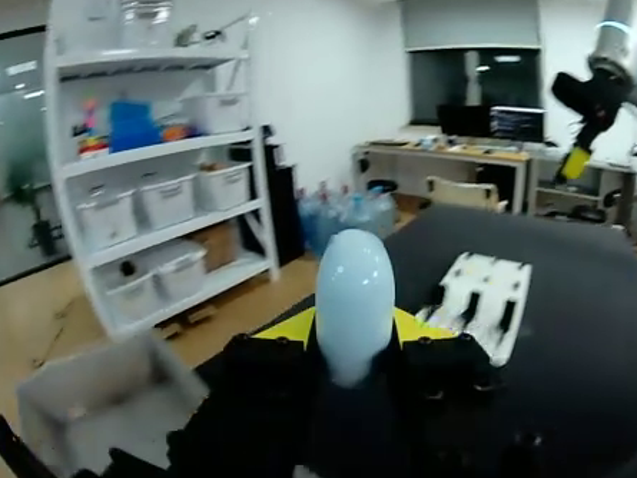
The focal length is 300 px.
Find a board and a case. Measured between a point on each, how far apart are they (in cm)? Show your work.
Board: pixel (488, 289), depth ≈ 48.4 cm
Case: pixel (355, 284), depth ≈ 8.7 cm
Difference in the image plane ≈ 28.3 cm
Depth difference = 48.4 - 8.7 = 39.7 cm
Distance = √(difference in the image plane² + depth difference²) = √(28.3² + 39.7²) = 48.8 cm
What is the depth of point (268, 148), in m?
2.001
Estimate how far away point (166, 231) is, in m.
1.265
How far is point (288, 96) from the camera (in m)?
2.292
